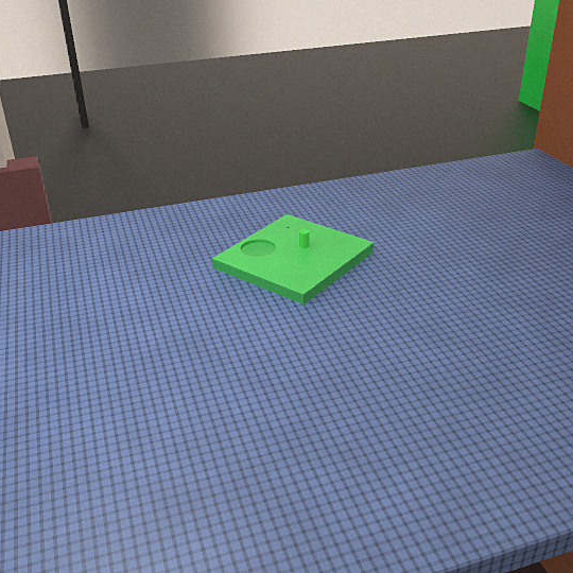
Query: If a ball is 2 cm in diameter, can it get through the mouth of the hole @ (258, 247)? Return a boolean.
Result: True
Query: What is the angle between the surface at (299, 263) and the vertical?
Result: 90 degrees
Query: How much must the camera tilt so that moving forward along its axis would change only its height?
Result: 58 degrees
